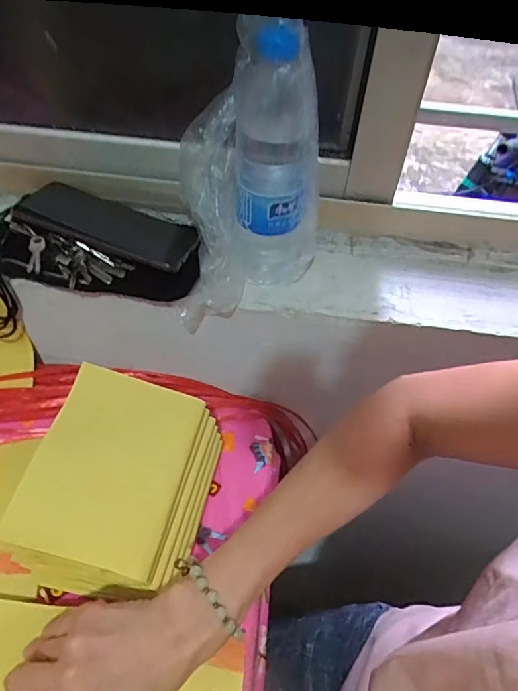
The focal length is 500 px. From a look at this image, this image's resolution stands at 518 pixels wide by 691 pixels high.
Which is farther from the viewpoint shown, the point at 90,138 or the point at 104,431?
the point at 90,138

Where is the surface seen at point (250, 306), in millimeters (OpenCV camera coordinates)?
(-9, -38, 492)

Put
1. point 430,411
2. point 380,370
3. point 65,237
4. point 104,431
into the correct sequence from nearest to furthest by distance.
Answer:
point 430,411 → point 104,431 → point 65,237 → point 380,370

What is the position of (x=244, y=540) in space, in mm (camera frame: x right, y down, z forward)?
(-11, 139, 353)

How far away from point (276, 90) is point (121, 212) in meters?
0.22

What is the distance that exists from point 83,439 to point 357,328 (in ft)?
0.90

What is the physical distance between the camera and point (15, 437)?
0.52 m

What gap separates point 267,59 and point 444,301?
280mm

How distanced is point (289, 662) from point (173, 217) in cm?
50.4

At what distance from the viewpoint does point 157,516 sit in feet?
1.26

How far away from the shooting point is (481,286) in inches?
20.67

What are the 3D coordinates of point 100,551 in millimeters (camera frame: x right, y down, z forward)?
(-114, 148, 356)

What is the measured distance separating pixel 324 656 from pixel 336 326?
1.161 feet

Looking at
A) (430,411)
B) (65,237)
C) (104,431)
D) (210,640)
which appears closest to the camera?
(210,640)

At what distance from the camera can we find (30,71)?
756mm

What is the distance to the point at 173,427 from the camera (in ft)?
1.42

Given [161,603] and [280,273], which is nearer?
[161,603]

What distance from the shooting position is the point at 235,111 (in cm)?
41.9

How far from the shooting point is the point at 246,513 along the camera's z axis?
486mm

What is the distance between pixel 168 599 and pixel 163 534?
0.189 ft

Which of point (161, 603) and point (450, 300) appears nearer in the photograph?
point (161, 603)

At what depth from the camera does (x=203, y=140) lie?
0.46m

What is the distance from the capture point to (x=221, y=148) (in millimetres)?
473
